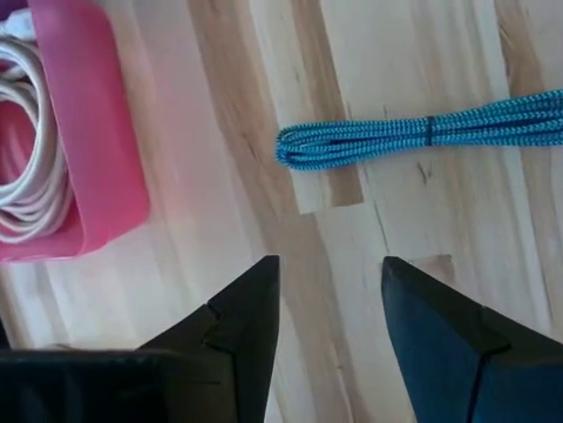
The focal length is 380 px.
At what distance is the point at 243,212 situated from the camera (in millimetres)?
272

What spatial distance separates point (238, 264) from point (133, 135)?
0.130 m

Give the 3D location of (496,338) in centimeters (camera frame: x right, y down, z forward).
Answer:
(3.6, 2.1, 6.2)

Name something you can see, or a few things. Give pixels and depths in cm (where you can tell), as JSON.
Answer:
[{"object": "teal braided cable", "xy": [441, 123]}, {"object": "pink bin", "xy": [95, 140], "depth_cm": 25.9}]

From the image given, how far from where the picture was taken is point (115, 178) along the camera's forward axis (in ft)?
0.901

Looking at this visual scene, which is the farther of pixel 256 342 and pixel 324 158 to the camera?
pixel 324 158

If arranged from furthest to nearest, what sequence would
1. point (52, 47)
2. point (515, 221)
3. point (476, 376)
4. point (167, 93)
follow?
1. point (167, 93)
2. point (52, 47)
3. point (515, 221)
4. point (476, 376)

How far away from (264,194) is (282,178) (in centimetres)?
1.8

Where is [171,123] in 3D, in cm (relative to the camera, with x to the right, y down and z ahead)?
(-8.1, -6.5, 28.4)

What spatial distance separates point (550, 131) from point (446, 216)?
68mm

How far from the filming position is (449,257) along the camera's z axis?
0.222 meters

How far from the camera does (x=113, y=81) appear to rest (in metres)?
0.281

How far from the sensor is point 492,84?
201 millimetres

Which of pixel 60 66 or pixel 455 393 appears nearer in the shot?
pixel 455 393

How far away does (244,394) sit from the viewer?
69mm

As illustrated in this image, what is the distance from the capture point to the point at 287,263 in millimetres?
264

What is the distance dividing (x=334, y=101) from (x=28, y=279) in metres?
0.335

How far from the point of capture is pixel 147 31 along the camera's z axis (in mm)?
280
